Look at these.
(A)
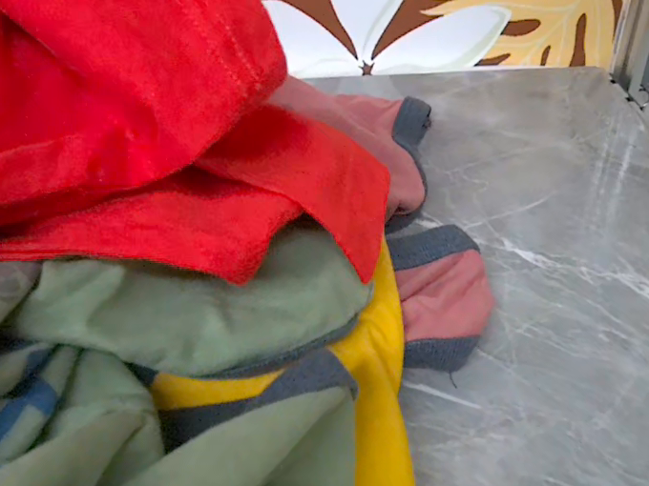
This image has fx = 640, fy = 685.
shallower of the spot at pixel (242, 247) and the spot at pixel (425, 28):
the spot at pixel (242, 247)
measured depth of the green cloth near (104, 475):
143 mm
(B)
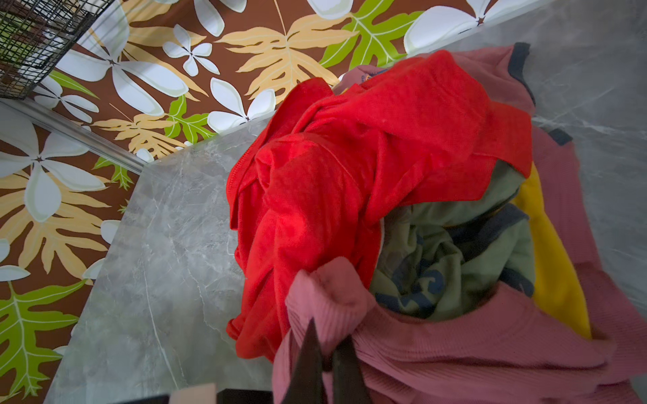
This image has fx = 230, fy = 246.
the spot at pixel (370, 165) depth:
155 mm
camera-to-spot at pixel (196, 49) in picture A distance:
173 mm
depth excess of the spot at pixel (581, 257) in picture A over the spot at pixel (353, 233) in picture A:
95 mm
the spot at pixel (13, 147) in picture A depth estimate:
161 mm
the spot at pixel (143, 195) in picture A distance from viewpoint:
184 mm
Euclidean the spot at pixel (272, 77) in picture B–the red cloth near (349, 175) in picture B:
424 mm
